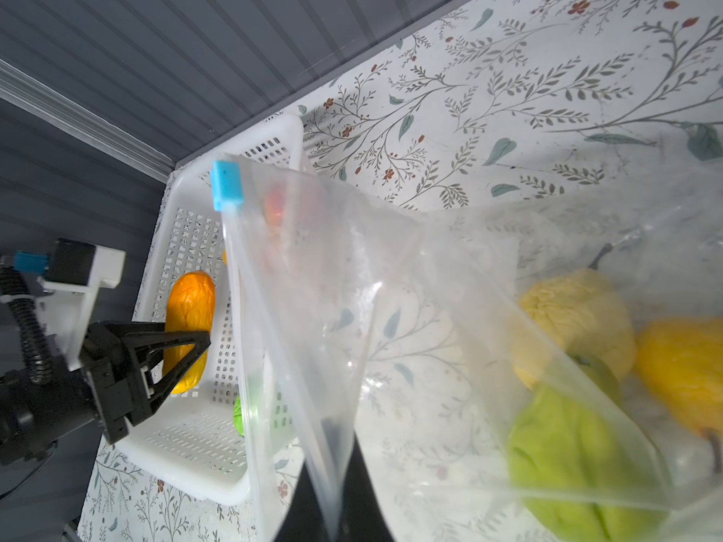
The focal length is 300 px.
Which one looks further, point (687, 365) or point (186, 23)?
point (186, 23)

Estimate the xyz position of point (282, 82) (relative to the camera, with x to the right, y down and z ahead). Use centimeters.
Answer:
(-14.4, -31.9, 53.1)

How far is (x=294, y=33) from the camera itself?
0.449m

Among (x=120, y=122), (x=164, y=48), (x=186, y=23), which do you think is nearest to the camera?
(x=186, y=23)

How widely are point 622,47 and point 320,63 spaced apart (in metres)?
0.392

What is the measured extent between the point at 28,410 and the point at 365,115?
431 millimetres

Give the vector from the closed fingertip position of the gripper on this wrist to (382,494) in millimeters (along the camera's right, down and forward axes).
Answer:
(26, 133, 175)

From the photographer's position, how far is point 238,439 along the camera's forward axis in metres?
0.324

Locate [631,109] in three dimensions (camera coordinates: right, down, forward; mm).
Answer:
(211, -120, 257)

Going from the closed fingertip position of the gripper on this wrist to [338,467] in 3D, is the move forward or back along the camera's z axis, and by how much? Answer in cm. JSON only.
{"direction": "back", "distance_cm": 2.2}

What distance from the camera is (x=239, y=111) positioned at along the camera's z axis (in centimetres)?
59.1

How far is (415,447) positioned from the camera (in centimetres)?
26.8

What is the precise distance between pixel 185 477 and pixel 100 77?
663 mm

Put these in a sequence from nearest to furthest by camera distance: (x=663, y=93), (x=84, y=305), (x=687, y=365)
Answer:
1. (x=687, y=365)
2. (x=84, y=305)
3. (x=663, y=93)

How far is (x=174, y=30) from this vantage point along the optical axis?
1.451 feet

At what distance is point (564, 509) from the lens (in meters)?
0.186

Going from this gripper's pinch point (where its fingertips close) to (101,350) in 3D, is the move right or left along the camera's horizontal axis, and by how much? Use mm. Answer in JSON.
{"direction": "left", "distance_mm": 194}

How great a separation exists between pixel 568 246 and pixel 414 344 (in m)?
0.144

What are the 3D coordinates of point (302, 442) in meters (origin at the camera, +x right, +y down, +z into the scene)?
(-0.016, 0.042, 0.079)

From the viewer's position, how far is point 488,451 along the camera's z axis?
9.68 inches

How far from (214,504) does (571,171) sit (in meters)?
0.507

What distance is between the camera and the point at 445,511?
24.9cm

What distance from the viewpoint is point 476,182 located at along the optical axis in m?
0.306

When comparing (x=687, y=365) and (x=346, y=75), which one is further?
(x=346, y=75)

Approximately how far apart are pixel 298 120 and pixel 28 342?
283 millimetres

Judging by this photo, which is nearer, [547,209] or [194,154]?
[547,209]

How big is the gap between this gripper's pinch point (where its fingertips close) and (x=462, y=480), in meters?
0.205
